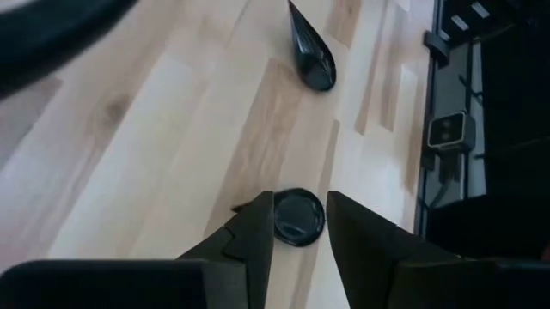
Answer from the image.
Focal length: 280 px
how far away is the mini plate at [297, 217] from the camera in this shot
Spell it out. twenty-five centimetres
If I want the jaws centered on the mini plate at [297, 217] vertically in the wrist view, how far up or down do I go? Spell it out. eight centimetres down
